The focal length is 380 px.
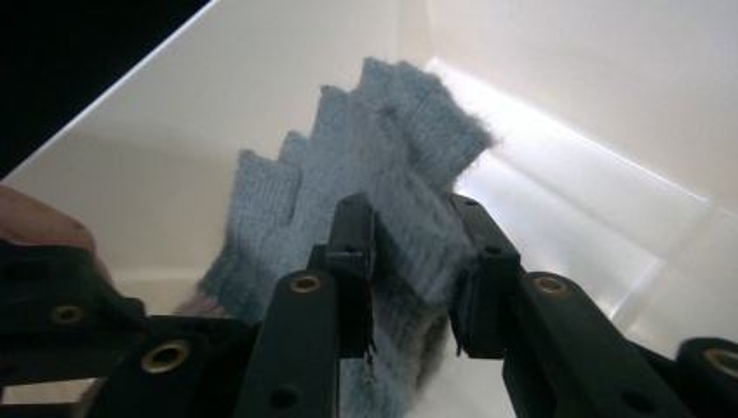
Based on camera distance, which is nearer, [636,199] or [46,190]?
[46,190]

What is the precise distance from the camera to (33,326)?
66 millimetres

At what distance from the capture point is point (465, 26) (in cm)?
24.6

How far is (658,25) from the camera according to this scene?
16.2cm

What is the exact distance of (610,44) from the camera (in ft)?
0.60

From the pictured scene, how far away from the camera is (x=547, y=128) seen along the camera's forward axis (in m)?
0.25

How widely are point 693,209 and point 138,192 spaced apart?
30.0 centimetres

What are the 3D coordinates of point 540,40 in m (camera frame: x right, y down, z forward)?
(0.097, -0.095, 0.212)

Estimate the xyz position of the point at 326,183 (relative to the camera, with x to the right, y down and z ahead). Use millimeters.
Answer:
(-17, -10, 150)

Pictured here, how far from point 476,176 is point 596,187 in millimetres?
71

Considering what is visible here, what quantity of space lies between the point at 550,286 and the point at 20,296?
9.3cm

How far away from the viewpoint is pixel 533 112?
258 mm

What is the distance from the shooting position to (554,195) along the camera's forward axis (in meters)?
0.23

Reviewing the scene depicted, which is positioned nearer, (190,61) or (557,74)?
(190,61)

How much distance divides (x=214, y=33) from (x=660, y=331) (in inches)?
10.34

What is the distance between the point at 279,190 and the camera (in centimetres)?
16.7

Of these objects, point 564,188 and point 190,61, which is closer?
point 190,61
